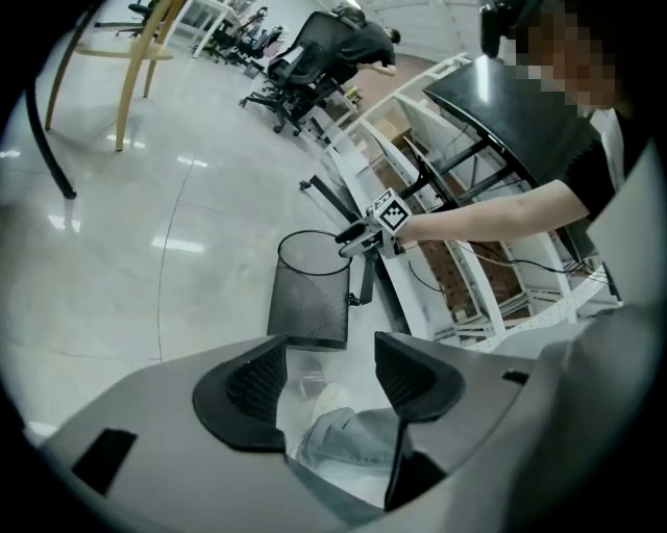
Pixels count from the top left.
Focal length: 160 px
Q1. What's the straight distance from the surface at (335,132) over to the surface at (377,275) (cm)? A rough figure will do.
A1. About 264 cm

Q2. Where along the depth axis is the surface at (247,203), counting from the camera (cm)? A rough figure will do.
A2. About 53 cm

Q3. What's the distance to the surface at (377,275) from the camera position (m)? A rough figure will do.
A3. About 1.09 m

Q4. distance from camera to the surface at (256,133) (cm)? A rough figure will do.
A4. About 80 cm

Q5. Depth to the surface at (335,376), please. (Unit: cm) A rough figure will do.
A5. About 46 cm

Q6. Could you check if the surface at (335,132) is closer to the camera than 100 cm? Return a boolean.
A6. False

